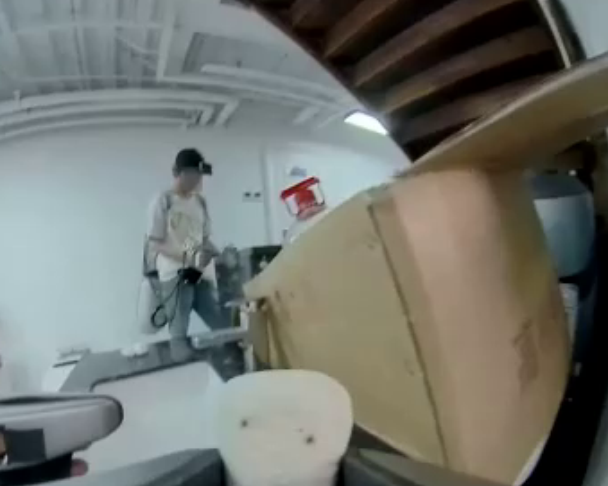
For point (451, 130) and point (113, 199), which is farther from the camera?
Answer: point (113, 199)
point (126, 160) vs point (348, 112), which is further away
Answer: point (348, 112)
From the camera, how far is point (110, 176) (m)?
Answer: 2.22 m
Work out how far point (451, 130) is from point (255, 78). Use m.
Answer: 1.59 m
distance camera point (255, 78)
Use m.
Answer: 2.26 m
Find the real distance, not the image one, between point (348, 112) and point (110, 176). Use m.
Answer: 2.50 m
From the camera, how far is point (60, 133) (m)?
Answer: 2.01 m
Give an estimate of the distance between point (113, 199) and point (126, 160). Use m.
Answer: 0.40 m
